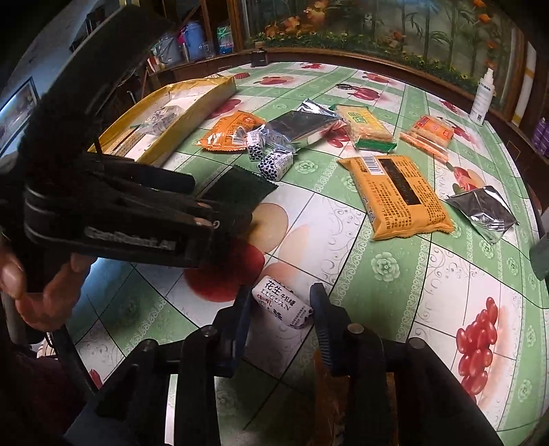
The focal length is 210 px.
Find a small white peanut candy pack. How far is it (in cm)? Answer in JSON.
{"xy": [281, 305], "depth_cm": 10.6}
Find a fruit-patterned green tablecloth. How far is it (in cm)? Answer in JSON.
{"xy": [394, 292], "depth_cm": 12.1}
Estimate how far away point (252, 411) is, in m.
0.088
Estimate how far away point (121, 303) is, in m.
0.127
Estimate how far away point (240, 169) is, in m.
0.197
